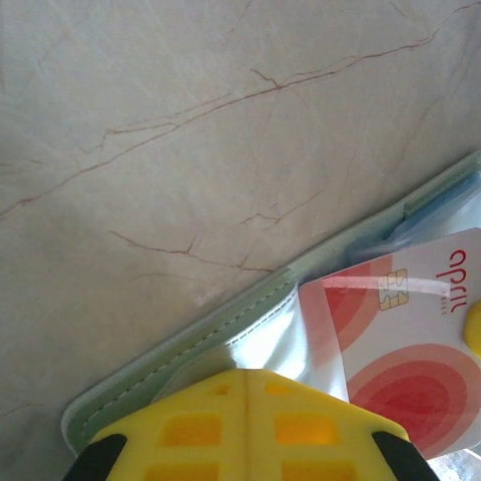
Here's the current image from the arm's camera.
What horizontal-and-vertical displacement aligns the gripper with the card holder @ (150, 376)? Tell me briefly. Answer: Just 0.020 m to the left and 0.013 m up.
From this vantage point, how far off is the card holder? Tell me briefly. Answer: 0.080 m.
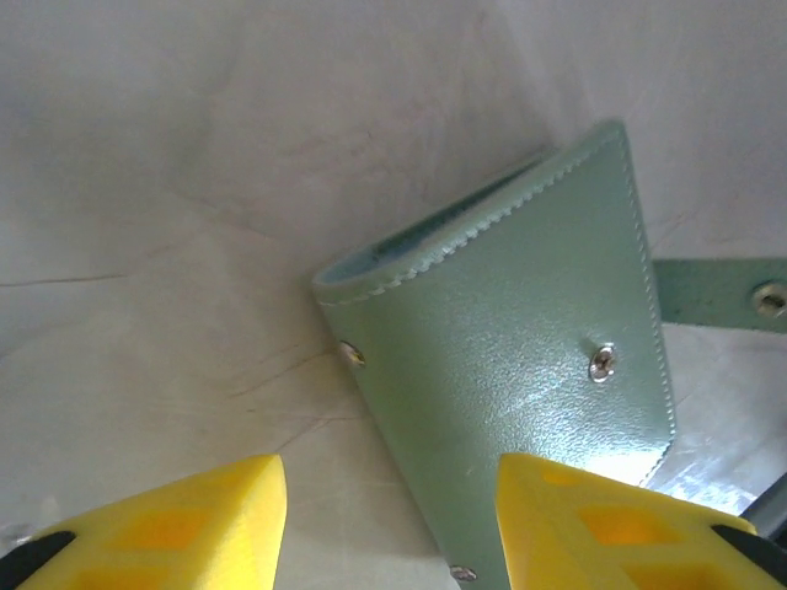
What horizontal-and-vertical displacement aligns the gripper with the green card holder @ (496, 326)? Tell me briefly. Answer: Just 0.022 m to the right and 0.024 m up.
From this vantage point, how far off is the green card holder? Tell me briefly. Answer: 0.098 m.
